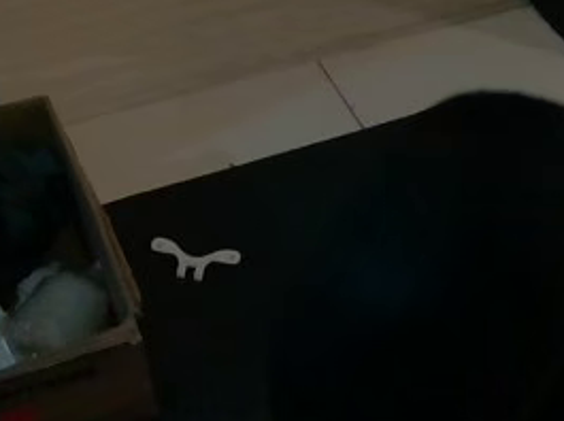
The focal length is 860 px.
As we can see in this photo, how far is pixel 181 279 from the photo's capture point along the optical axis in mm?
984

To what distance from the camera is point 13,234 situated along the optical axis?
3.007ft

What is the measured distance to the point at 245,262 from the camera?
99.7cm

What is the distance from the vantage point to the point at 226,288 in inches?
38.40

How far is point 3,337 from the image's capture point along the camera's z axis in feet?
2.68

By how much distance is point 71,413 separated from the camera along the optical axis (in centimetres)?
80.2

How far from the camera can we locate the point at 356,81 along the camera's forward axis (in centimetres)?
121.8
